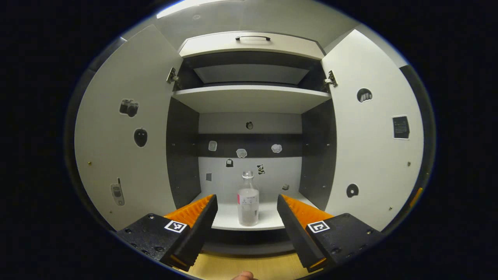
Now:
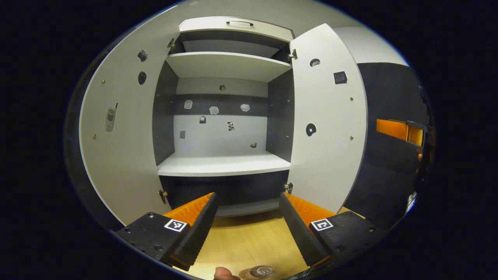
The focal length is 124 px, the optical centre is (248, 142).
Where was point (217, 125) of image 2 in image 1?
[246, 168]
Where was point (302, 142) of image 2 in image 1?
[340, 202]
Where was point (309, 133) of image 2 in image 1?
[349, 195]
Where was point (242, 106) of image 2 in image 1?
[273, 147]
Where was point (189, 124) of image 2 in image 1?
[215, 167]
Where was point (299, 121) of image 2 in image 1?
[339, 175]
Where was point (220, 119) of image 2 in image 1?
[248, 162]
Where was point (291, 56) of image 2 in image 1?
[328, 81]
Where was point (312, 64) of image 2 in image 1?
[360, 98]
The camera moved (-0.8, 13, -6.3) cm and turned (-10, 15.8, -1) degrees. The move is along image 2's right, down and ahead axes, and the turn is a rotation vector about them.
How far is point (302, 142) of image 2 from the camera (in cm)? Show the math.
Same point in image 1: (340, 202)
Lens distortion: too large to triangulate
Estimated depth ~ 35.2 cm
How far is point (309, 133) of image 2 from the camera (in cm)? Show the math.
Same point in image 1: (349, 195)
Lens distortion: too large to triangulate
Estimated depth ~ 32.6 cm
